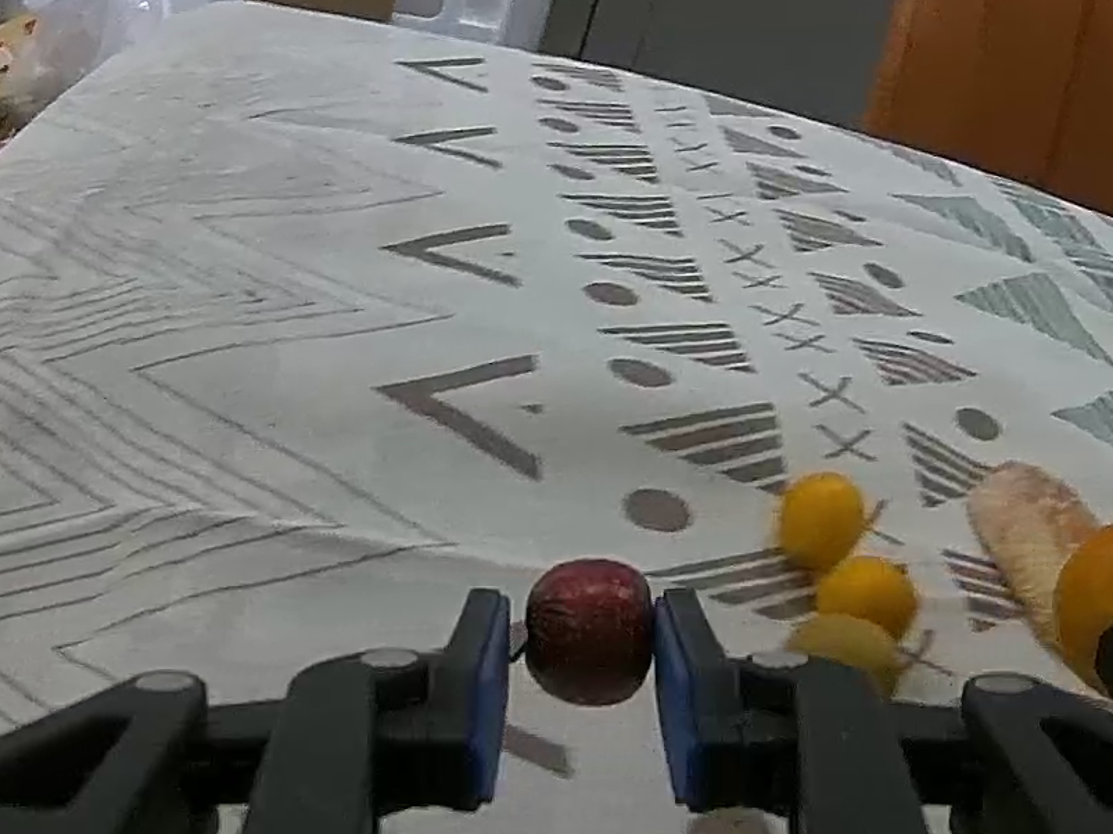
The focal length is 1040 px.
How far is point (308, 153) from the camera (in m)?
0.37
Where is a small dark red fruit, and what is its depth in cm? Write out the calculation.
Location: (591, 619)
Edges: (590, 559), (590, 707)
Apparent size = 707 - 559 = 148 px
Physical size ≈ 2.1 cm
Distance from the camera = focal length · physical size / apparent size = 1040 · 2.1 / 148 = 14.8 cm
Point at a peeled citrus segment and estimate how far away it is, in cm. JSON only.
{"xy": [1027, 539], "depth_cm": 28.0}
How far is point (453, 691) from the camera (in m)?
0.10
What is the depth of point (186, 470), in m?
0.23
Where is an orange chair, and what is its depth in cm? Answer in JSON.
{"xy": [1069, 68], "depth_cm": 81.5}
